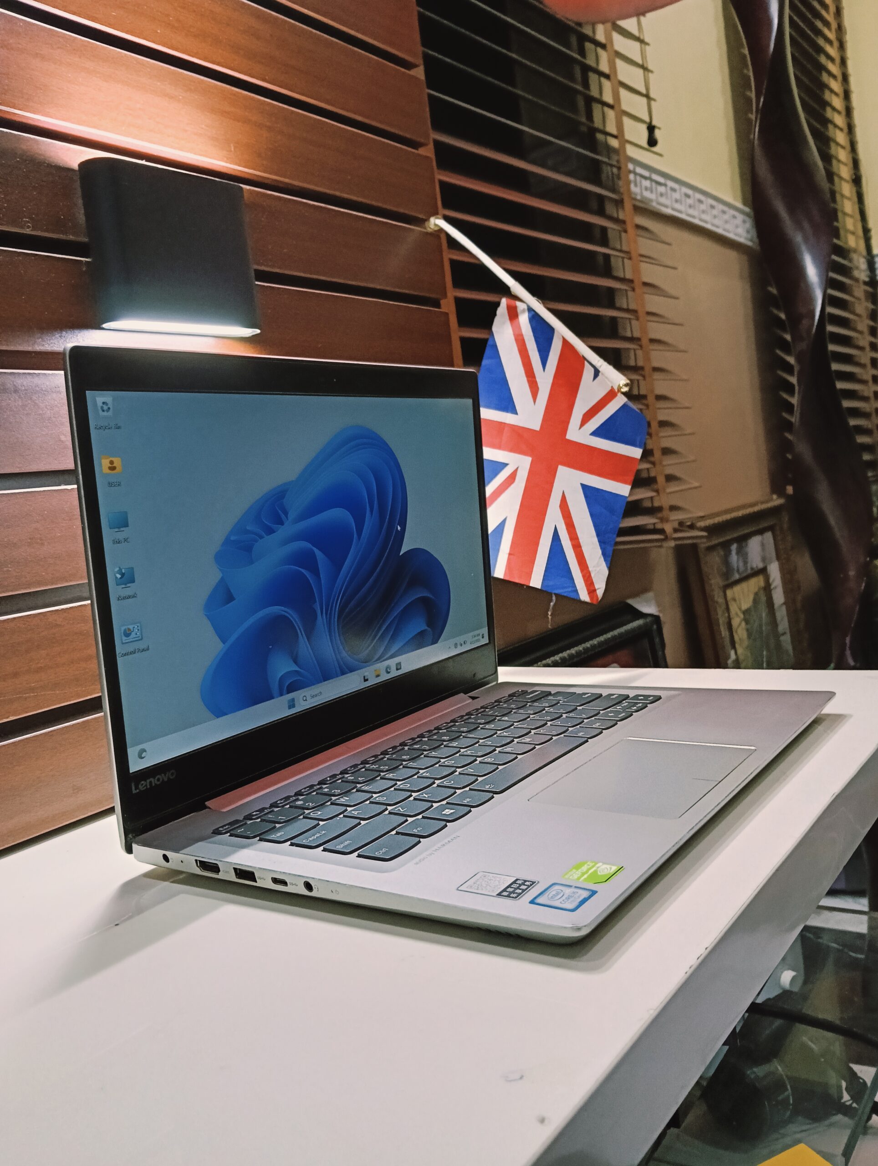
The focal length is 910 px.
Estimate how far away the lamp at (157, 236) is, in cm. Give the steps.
Edge pixels: (90, 247), (249, 247)
True size ~ 9.7 cm
Size in pixels = 249 - 90 = 159 px
Distance = focal length * true size / size in pixels = 910 * 9.7 / 159 = 55.5 cm
